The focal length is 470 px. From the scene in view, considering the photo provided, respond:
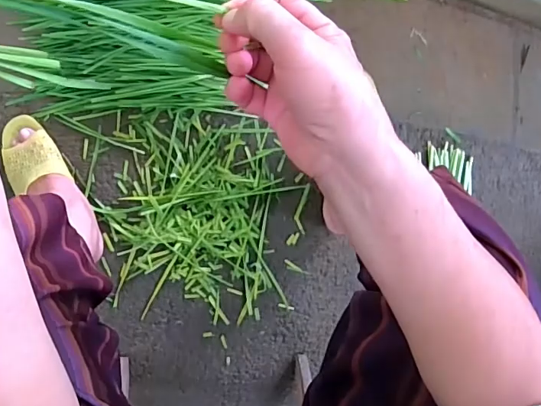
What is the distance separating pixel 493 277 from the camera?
0.256 m

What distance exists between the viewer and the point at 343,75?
24.3cm

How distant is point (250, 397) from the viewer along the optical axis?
0.811 meters

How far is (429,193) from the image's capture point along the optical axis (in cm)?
25.2

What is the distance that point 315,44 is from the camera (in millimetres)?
240

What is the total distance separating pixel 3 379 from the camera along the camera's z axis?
19.1cm

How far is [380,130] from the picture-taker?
24.6cm

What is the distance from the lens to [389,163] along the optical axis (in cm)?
24.6

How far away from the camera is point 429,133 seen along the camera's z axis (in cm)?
80.6
